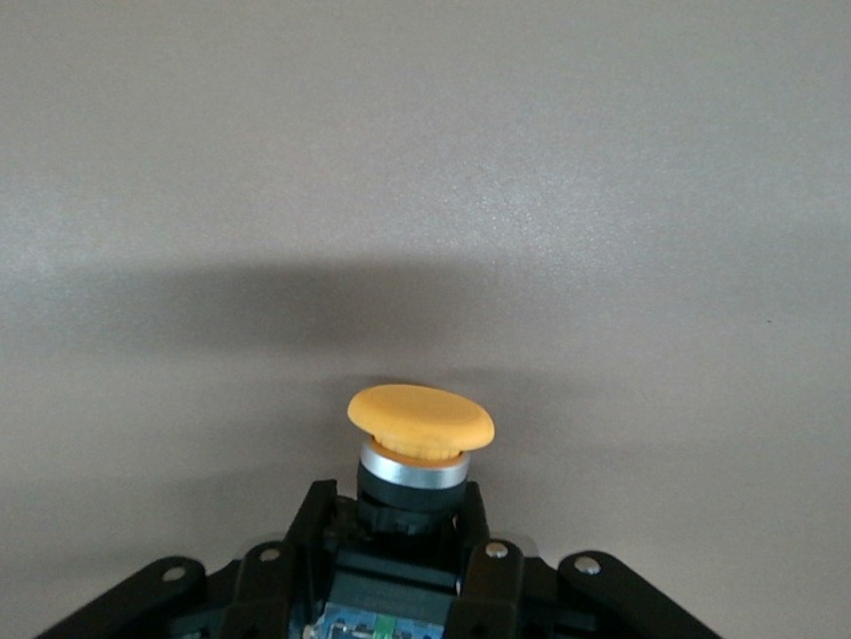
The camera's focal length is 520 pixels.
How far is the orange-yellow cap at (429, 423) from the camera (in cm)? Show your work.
Real span ~ 3.8 cm
Endpoints: (349, 412), (494, 433)
Span in the image = sqrt((494 - 349)**2 + (433 - 412)**2) = 147 px
Depth = focal length * real span / span in the image = 520 * 3.8 / 147 = 13.4 cm
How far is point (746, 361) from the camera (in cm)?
17.9
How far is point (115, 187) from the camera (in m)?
0.167
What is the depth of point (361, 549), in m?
0.126
